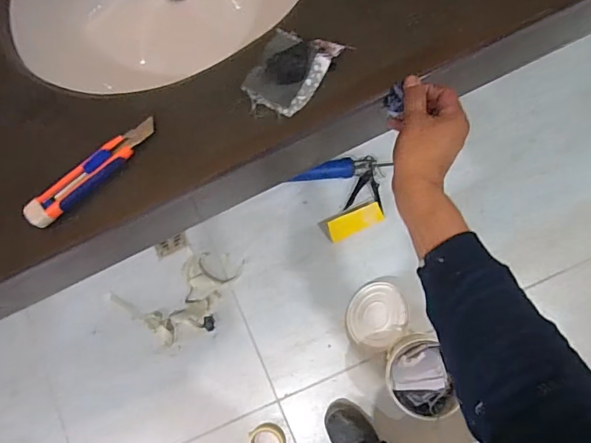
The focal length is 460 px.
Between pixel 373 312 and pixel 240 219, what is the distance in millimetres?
460

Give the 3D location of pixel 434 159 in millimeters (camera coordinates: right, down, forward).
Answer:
(137, -61, 449)

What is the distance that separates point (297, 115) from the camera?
0.516m

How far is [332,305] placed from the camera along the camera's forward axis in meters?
1.289

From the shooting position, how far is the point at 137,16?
2.431ft

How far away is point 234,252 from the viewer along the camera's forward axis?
133.1cm

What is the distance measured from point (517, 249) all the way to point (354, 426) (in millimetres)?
635

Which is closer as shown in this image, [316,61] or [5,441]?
[316,61]

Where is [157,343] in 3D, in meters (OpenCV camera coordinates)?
(-0.411, 0.362, 1.355)

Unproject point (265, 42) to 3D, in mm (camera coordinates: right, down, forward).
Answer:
(-33, -201, 512)

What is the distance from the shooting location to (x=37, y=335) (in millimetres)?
1388

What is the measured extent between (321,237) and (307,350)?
321 mm

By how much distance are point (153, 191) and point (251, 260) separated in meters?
0.740

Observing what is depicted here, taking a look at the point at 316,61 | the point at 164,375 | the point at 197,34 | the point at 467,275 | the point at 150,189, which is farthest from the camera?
the point at 164,375

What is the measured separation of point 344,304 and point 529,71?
2.584 feet

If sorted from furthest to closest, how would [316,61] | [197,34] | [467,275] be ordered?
1. [197,34]
2. [316,61]
3. [467,275]

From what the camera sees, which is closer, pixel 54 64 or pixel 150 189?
pixel 150 189

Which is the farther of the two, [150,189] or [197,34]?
[197,34]

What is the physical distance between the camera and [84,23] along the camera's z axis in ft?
2.270

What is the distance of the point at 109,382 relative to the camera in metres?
1.358

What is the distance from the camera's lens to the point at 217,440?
1.283m

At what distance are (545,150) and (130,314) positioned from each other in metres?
1.279

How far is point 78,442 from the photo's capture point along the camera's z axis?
1334mm
